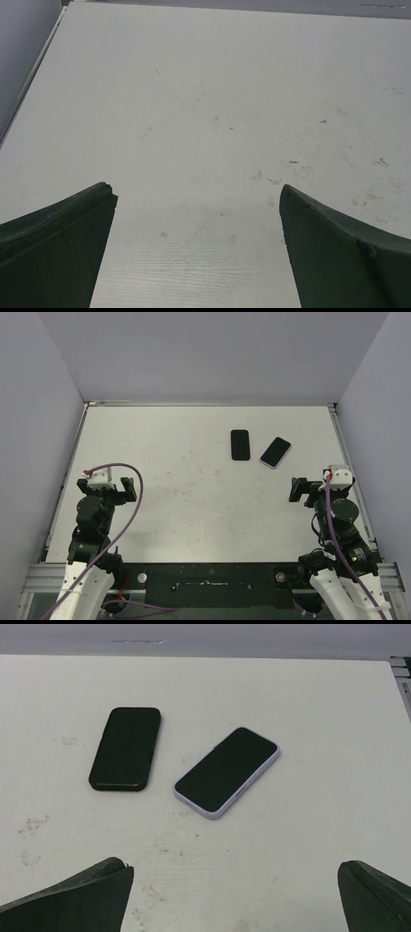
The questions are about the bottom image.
From the end effector fingertips to the phone near (228, 770) it is 13 inches.
The distance from the fingertips to the matte black rounded slab near (126, 747) is 16 inches.
